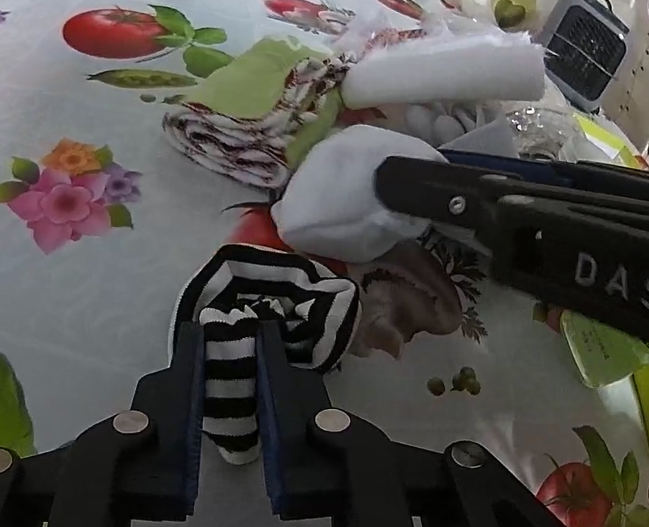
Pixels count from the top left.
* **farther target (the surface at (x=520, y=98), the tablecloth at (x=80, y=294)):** the surface at (x=520, y=98)
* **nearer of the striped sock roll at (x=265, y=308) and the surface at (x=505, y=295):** the striped sock roll at (x=265, y=308)
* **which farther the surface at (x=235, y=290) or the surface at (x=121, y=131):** the surface at (x=121, y=131)
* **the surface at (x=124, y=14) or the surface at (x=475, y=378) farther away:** the surface at (x=124, y=14)
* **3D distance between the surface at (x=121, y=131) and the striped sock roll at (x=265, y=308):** 0.106 m
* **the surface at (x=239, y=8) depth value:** 0.289 m
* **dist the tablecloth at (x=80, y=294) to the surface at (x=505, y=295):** 0.185 m
